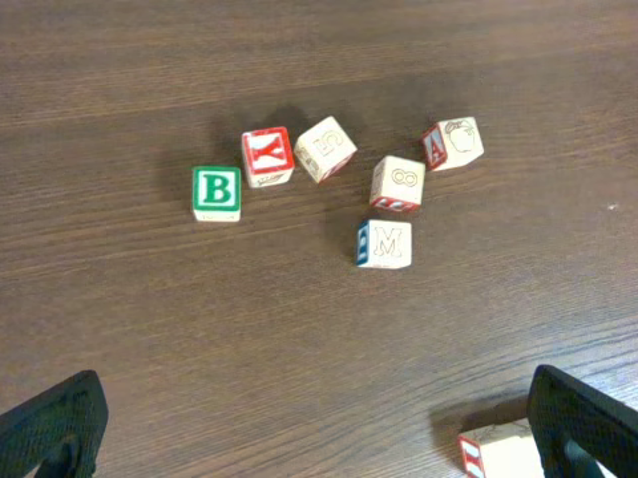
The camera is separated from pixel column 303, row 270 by 31 cm.
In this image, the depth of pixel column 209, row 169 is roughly 28 cm.
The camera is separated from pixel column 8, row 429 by 7 cm.
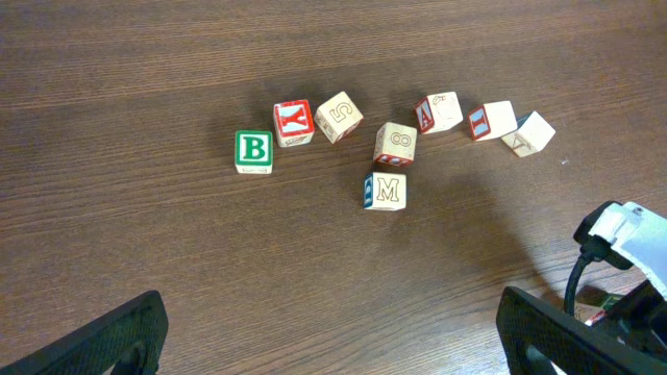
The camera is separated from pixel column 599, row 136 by 39 cm.
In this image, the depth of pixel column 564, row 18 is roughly 41 cm.
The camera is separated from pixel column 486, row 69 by 38 cm.
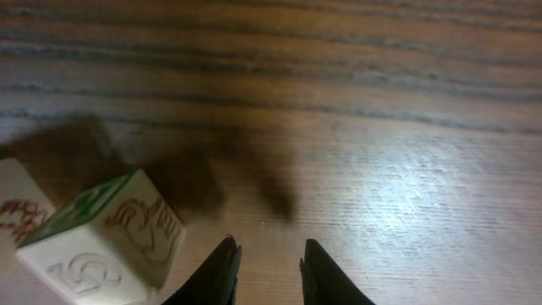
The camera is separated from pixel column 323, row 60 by 8 cm.
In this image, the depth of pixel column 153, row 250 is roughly 8 cm.
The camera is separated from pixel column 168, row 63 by 8 cm.
